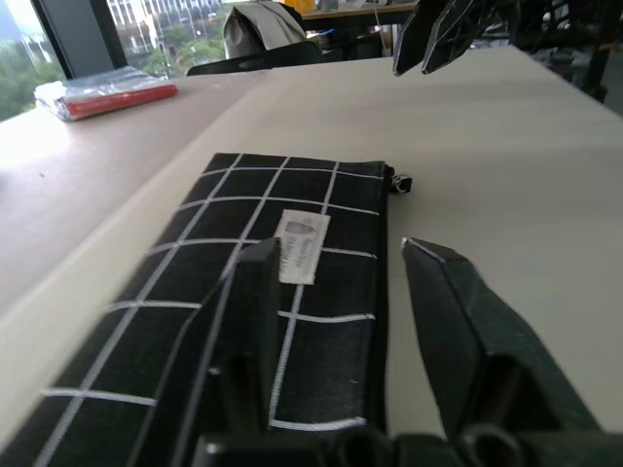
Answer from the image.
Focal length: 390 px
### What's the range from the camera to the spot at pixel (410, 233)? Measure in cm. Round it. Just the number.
22

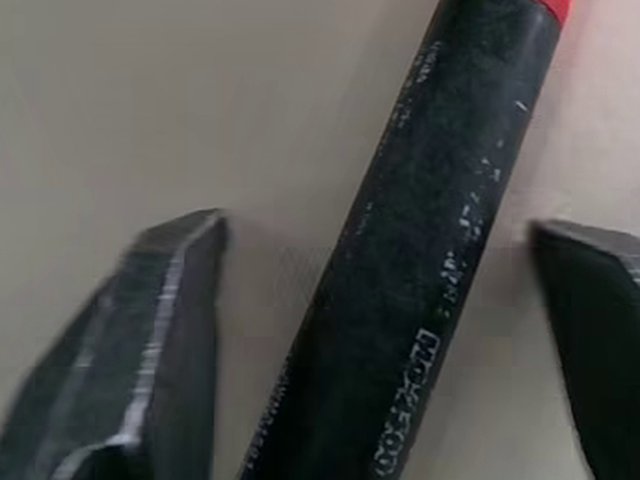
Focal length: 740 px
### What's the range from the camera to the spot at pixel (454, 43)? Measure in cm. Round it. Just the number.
10

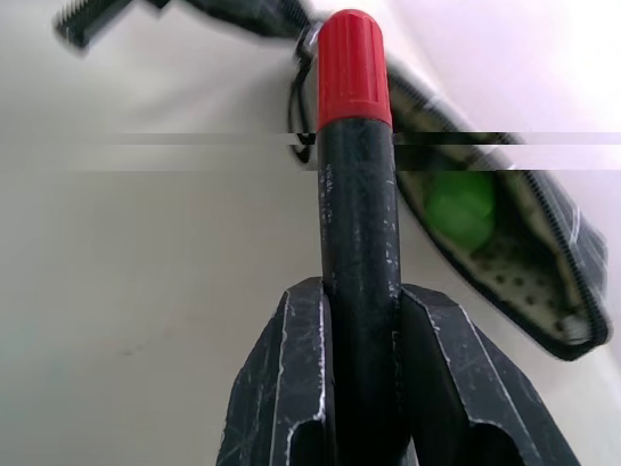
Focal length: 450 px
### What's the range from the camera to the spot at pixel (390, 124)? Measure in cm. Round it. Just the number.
10

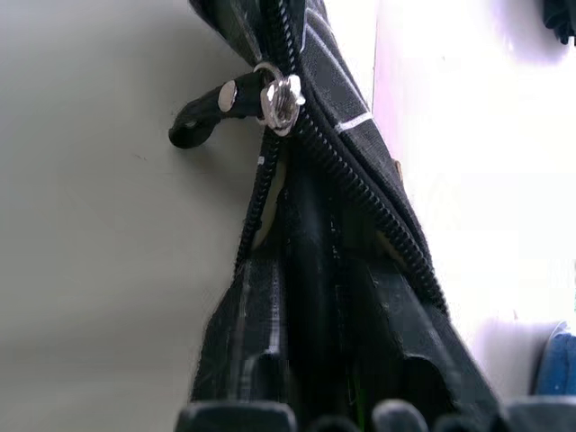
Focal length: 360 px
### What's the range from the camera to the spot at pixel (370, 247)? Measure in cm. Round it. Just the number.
8

